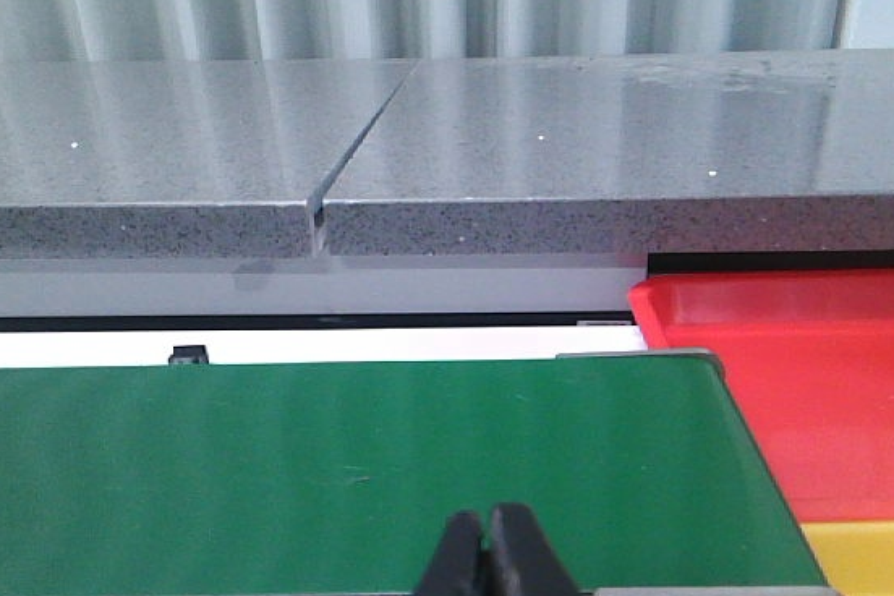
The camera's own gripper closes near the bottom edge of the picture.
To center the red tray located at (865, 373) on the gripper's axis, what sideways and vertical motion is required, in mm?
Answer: right: 232, then down: 115
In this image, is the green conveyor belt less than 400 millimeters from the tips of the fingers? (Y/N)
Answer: Y
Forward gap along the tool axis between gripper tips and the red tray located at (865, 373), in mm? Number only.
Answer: 364
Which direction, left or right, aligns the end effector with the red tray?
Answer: right
